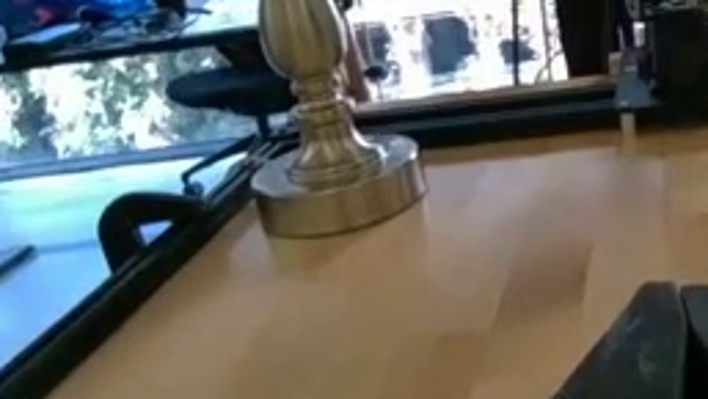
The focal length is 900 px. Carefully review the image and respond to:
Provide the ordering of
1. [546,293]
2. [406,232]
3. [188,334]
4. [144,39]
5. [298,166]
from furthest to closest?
[144,39]
[298,166]
[406,232]
[188,334]
[546,293]

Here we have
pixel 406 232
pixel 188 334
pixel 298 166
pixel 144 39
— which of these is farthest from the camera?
pixel 144 39

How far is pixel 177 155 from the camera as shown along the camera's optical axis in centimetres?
401.6

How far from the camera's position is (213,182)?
30.10 inches

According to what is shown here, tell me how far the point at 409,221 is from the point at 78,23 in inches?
89.77

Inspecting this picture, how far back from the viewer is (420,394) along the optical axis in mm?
436

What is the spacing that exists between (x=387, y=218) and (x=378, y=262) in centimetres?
7.6

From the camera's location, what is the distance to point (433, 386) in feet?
1.45

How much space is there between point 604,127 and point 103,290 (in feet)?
1.32

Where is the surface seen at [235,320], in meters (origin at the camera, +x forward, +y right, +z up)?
(0.564, -0.066, -0.072)

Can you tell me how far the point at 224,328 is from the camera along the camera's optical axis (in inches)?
21.86

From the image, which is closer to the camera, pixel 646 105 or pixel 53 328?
pixel 53 328

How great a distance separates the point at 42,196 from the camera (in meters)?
4.25

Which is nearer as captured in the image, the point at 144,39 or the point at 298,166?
the point at 298,166

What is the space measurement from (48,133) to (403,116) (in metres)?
3.54

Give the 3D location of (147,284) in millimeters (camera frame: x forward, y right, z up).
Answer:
(635, -130, -56)

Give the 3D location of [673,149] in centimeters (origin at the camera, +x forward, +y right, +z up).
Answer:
(65.9, 24.6, 3.8)

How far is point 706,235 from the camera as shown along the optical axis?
0.51 m

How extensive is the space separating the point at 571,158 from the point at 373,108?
0.26m

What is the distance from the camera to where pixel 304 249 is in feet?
2.12

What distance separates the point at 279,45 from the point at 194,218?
14.7 centimetres

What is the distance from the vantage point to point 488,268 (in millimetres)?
546
